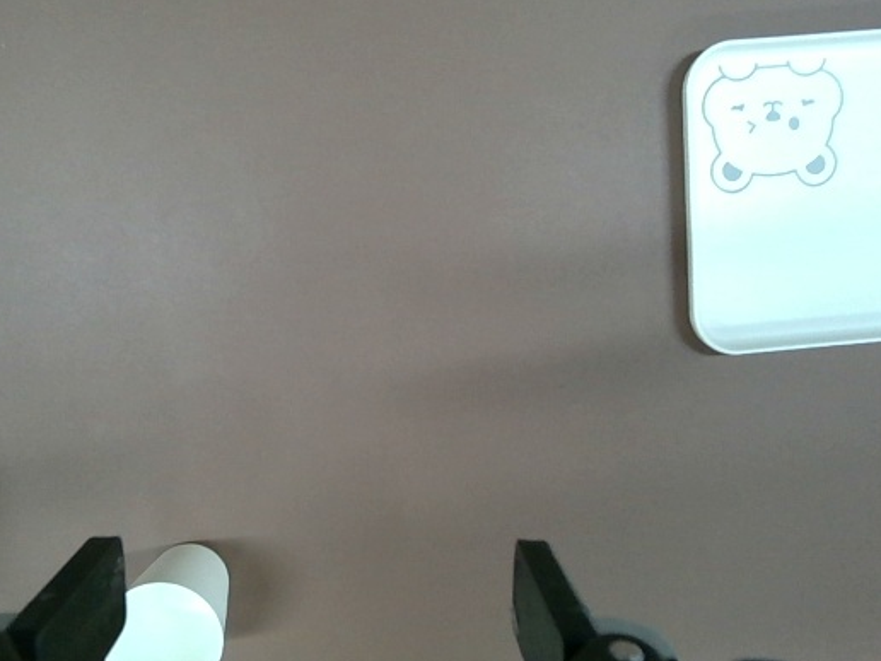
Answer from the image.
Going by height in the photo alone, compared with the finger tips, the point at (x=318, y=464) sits higher.
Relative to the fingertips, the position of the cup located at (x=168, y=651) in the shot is lower.
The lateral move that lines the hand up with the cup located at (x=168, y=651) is 110 millimeters left.
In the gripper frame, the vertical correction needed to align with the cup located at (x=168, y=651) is 162 millimeters down.
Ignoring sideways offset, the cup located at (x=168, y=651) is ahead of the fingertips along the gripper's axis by 231 millimeters.
